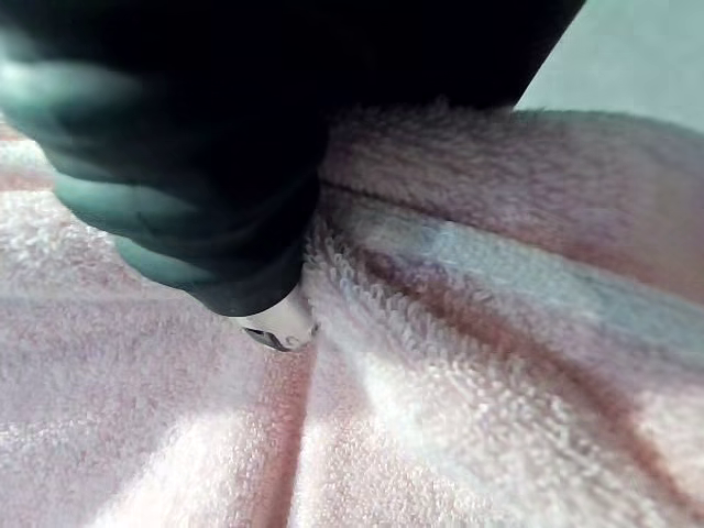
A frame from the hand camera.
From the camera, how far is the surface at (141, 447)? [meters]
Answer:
approx. 0.102 meters
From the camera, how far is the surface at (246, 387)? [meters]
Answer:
approx. 0.106 meters
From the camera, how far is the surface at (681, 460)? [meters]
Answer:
approx. 0.091 meters
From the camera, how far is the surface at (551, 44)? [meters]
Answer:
approx. 0.068 meters
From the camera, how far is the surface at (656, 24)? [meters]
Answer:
approx. 0.122 meters
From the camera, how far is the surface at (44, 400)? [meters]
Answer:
approx. 0.105 meters
